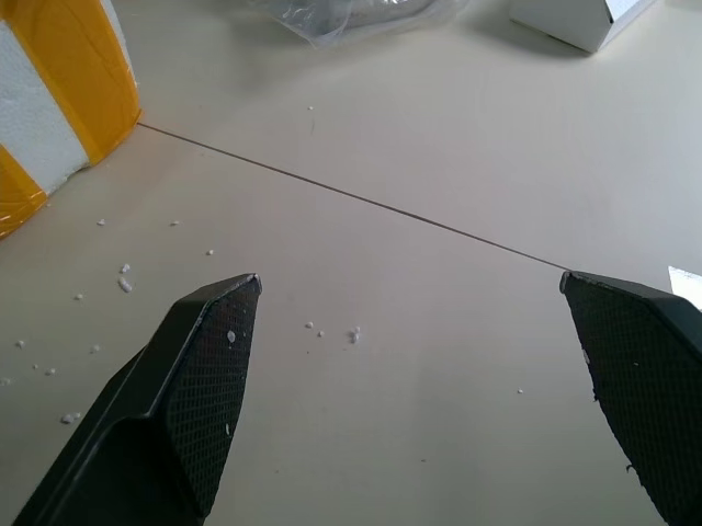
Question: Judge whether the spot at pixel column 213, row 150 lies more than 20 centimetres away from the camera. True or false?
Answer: true

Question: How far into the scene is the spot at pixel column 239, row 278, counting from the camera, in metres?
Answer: Roughly 0.096 metres from the viewpoint.

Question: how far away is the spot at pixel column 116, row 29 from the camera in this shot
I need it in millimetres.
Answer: I'd estimate 232 millimetres.

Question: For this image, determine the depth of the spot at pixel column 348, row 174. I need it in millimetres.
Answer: The camera is 243 millimetres from the spot at pixel column 348, row 174.

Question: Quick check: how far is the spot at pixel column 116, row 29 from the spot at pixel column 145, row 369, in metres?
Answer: About 0.241 metres apart.

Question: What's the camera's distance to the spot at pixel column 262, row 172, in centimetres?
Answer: About 24.5 centimetres.

